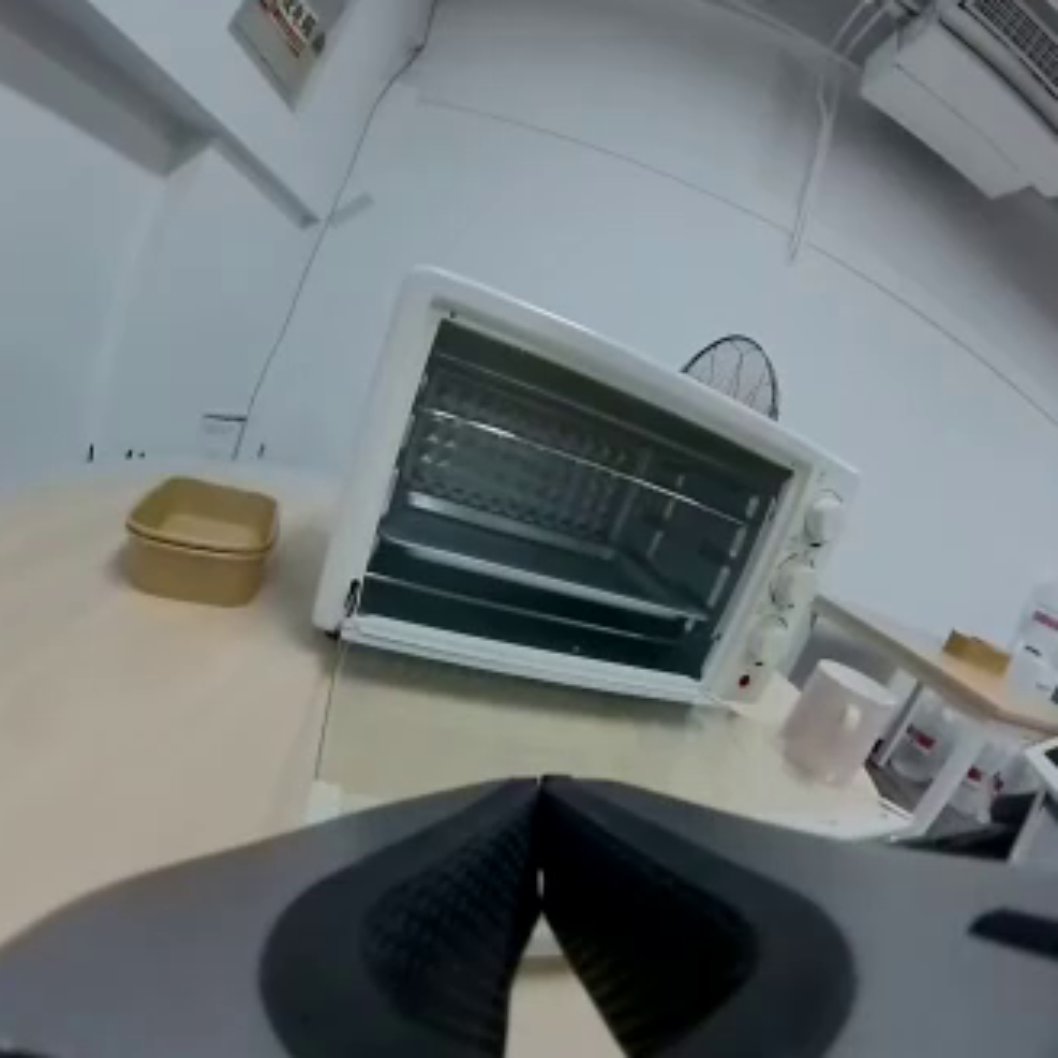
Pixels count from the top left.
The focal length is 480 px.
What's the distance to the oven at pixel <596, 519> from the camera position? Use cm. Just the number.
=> 61.3
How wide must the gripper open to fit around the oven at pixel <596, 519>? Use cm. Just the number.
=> 24.7
